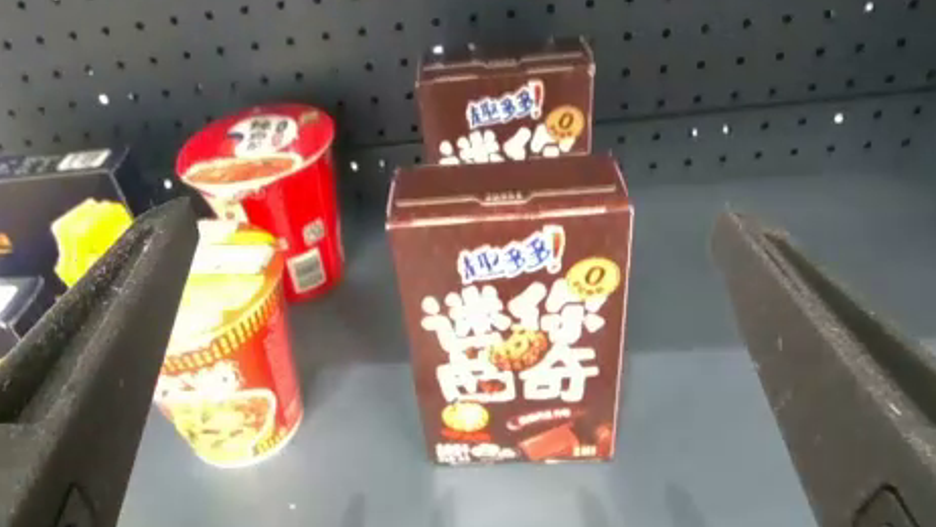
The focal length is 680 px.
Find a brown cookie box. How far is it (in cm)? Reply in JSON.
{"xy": [507, 232], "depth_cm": 24.8}
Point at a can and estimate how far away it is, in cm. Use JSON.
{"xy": [254, 161], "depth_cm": 38.8}
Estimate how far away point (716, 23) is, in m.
0.428
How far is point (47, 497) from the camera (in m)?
0.073
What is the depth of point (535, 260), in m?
0.254
